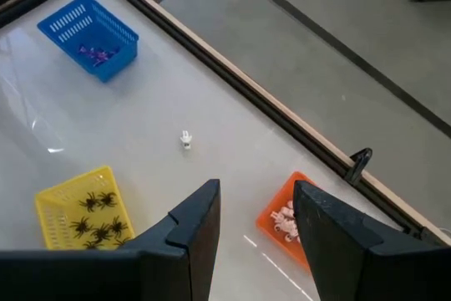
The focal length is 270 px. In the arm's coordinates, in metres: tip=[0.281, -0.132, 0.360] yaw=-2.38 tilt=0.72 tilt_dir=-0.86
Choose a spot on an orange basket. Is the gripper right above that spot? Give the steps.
Orange basket: pixel (283, 219)
Where the gripper would land: (234, 238)
Gap right in the picture ≈ 0.081 m
Gap up in the picture ≈ 0.030 m
Picture right, in the arm's axes = (cos(yaw), sin(yaw)) = (cos(-2.38), sin(-2.38)) = (-0.724, -0.690)
Picture up, in the arm's axes = (-sin(yaw), cos(yaw)) = (0.690, -0.724)
Move = gap right * picture right + gap up * picture up = 0.081 * (-0.724, -0.690) + 0.030 * (0.690, -0.724) = (-0.038, -0.078) m
Target = tip + move = (0.281, -0.132) + (-0.038, -0.078) = (0.243, -0.210) m
Distance to move = sqrt((-0.038)^2 + (-0.078)^2) = 0.087 m
Lined up (within 0.02 m)? 0.087 >= 0.02, so no
